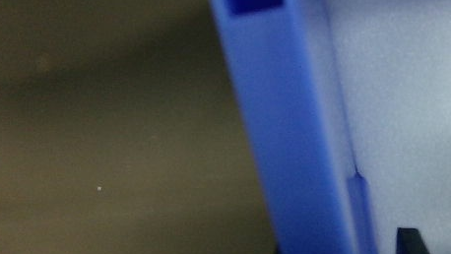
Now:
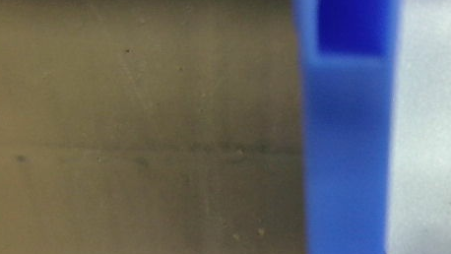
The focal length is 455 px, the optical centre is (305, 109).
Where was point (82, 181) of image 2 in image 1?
out of view
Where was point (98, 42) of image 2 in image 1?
out of view
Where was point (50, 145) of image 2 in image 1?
out of view
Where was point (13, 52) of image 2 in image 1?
out of view
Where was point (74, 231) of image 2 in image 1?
out of view
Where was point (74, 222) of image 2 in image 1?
out of view
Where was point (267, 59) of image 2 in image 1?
out of view
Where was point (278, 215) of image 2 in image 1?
out of view
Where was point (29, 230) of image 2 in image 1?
out of view
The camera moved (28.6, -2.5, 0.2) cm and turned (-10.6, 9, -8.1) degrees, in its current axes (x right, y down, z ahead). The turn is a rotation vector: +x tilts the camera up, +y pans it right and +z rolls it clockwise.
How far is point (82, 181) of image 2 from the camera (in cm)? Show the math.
In image 1: out of view, so can't triangulate
Depth: about 23.0 cm
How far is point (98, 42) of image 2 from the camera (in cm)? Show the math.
In image 1: out of view, so can't triangulate
Depth: about 20.1 cm
